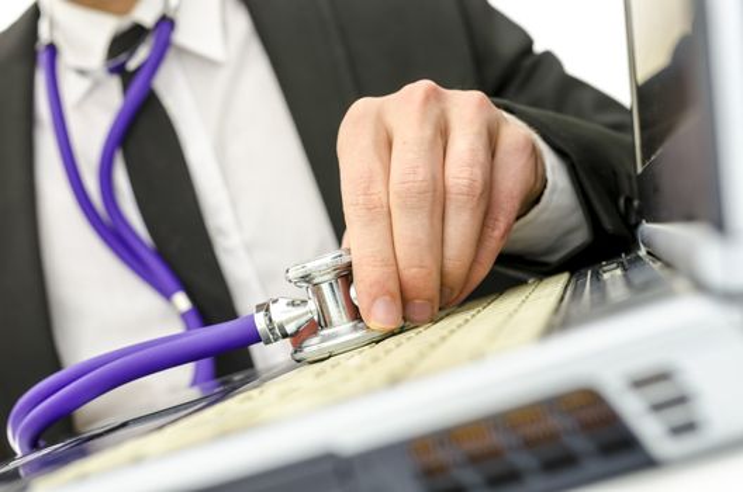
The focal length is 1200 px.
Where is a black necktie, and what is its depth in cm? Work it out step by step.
Position in the image: (173, 208)
Endpoints: (117, 37), (232, 371)
Size in pixels = √((232 − 117)² + (371 − 37)²) = 353 px
Physical size ≈ 27.1 cm
Depth = focal length × physical size ÷ size in pixels = 1200 × 27.1 ÷ 353 = 92.1 cm
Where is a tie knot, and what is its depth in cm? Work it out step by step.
Position in the image: (124, 47)
Endpoints: (109, 69), (141, 26)
Size in pixels = √((141 − 109)² + (69 − 26)²) = 54 px
Physical size ≈ 4.4 cm
Depth = focal length × physical size ÷ size in pixels = 1200 × 4.4 ÷ 54 = 97.8 cm
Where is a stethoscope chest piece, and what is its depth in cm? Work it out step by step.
Position in the image: (318, 309)
Endpoints: (265, 340), (352, 280)
Size in pixels = √((352 − 265)² + (340 − 280)²) = 106 px
Physical size ≈ 5.0 cm
Depth = focal length × physical size ÷ size in pixels = 1200 × 5.0 ÷ 106 = 56.6 cm
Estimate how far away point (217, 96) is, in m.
0.982
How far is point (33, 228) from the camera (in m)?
0.924
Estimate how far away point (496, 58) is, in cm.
103.4
